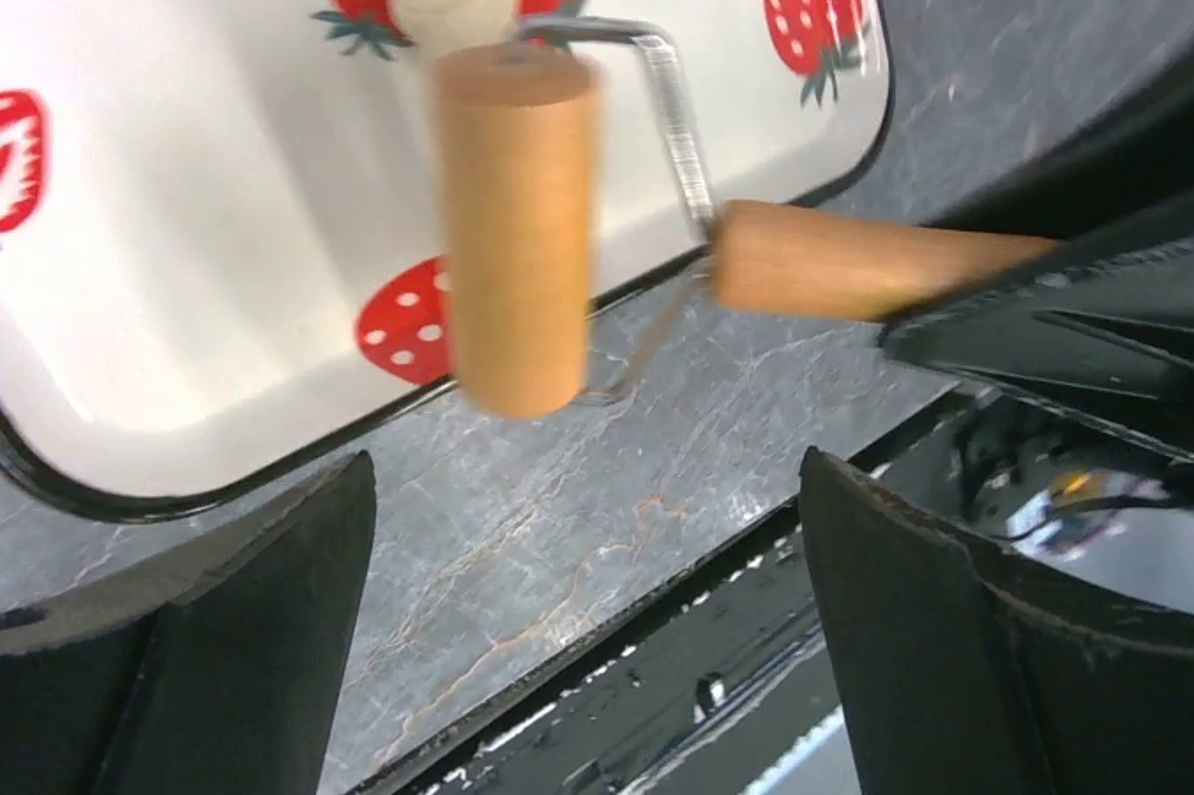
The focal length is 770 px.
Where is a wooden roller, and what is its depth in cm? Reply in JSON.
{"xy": [516, 98], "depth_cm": 16.3}
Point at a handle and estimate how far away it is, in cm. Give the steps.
Position in the image: (802, 260)
Endpoints: (874, 320), (887, 222)
Apparent size = √((887 - 874)² + (320 - 222)²) = 99 px
Real size ≈ 2.5 cm
Depth = focal length × real size / apparent size = 770 × 2.5 / 99 = 19.4 cm
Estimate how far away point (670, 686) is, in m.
0.35
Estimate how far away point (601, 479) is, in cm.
31.3
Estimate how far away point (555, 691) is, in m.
0.32
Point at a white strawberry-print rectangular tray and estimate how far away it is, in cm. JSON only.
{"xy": [136, 142], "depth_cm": 21.2}
